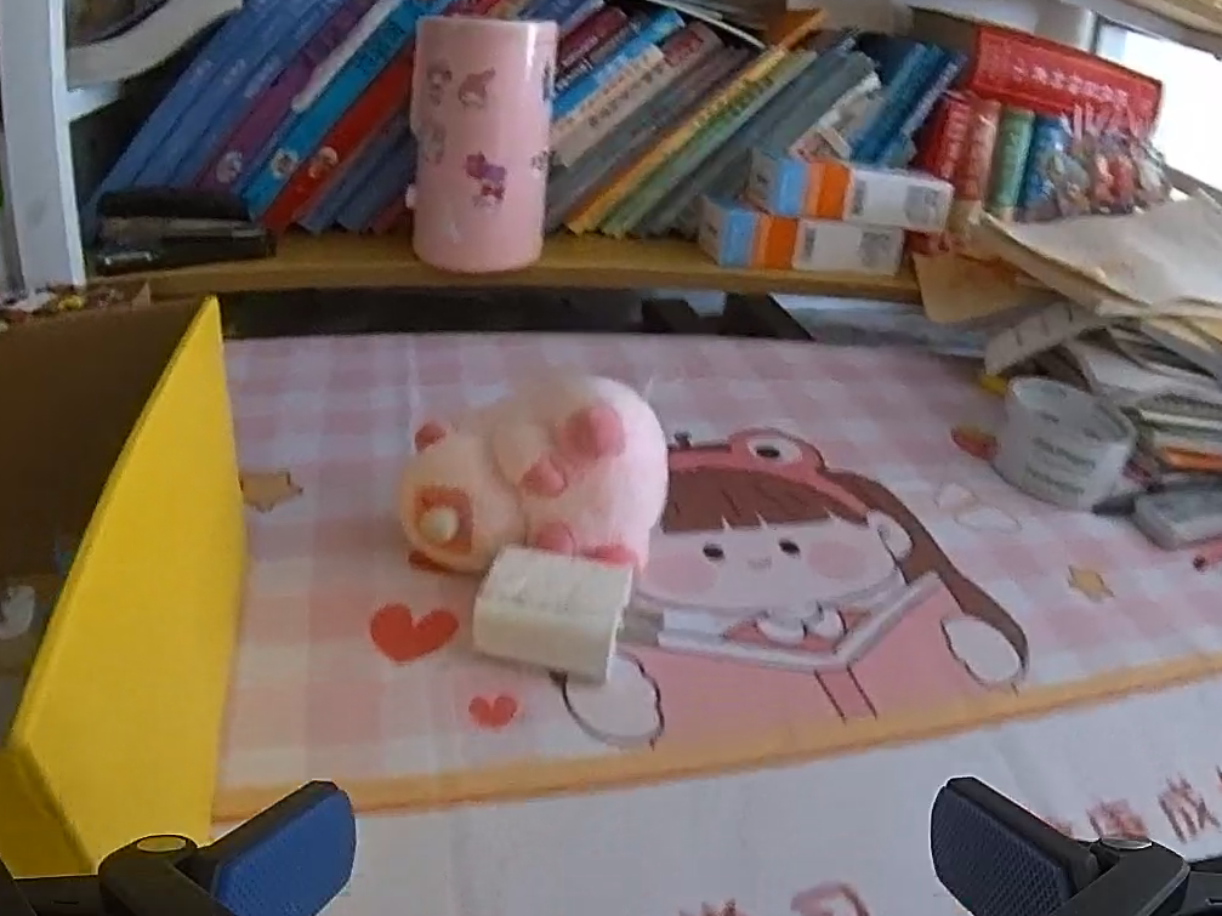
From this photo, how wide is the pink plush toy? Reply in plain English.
Approximately 6.2 cm.
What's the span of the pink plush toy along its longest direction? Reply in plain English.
Around 10.3 cm long.
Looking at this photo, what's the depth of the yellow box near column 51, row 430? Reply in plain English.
Roughly 29.0 cm from the viewpoint.
